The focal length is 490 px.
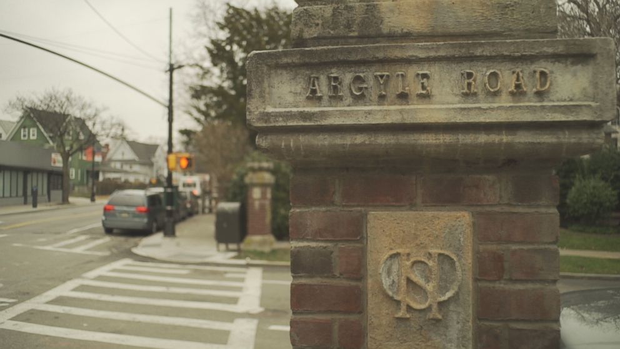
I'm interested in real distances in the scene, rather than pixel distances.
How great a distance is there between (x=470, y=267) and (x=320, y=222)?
539mm

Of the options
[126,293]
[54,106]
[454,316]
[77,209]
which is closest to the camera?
[454,316]

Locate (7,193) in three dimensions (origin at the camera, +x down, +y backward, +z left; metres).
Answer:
(0.32, -8.23, 5.07)

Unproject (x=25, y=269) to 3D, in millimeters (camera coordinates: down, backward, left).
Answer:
(2016, -10461, 6049)

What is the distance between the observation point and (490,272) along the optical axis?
1.67 metres

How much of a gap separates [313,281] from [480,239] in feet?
1.97

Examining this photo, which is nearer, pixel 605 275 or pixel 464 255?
pixel 464 255

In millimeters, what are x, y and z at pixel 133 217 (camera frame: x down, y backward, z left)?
(1691, -19406, 6974)

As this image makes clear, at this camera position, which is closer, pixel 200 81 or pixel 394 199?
pixel 394 199

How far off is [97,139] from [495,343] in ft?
121

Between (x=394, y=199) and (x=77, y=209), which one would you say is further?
(x=77, y=209)

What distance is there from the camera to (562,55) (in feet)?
5.31

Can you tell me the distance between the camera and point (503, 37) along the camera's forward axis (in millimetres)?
1740

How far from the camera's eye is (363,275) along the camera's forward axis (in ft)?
5.69

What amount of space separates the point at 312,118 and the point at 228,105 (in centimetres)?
2266

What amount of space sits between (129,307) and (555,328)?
7.64m

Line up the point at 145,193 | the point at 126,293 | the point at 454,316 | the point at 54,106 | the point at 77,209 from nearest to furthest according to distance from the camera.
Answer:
the point at 454,316 < the point at 126,293 < the point at 54,106 < the point at 145,193 < the point at 77,209

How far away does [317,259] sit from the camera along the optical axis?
1.76 meters

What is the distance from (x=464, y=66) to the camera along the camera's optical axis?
65.6 inches

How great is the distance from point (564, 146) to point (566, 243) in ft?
45.6

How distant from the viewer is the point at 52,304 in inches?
310

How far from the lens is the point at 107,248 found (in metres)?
15.5

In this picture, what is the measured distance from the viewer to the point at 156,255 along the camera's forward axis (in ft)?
47.1
